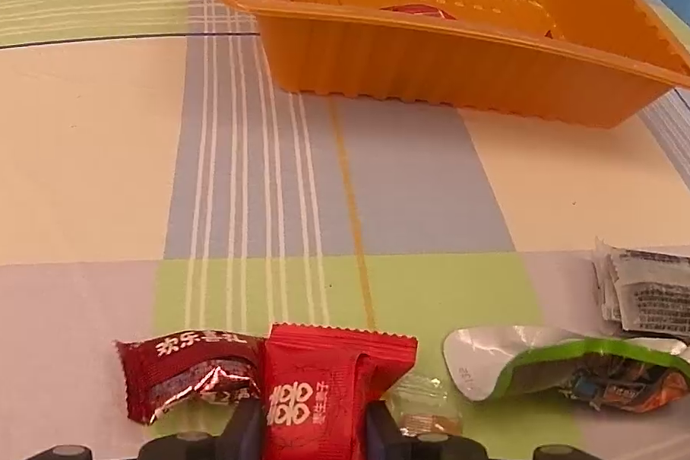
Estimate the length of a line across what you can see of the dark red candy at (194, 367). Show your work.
Real span ≈ 2.1 cm
Endpoints: (188, 330), (199, 398)
Span in the image = √((199 - 188)² + (398 - 330)²) = 69 px
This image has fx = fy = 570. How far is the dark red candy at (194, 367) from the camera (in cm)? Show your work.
Distance from the camera = focal length · real span / span in the image = 570 · 2.1 / 69 = 17.3 cm
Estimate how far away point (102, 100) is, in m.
0.27
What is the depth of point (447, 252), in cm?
23.1
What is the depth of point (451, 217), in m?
0.24
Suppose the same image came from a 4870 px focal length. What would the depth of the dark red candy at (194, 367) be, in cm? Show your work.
Distance from the camera = focal length · real span / span in the image = 4870 · 2.1 / 69 = 148.2 cm
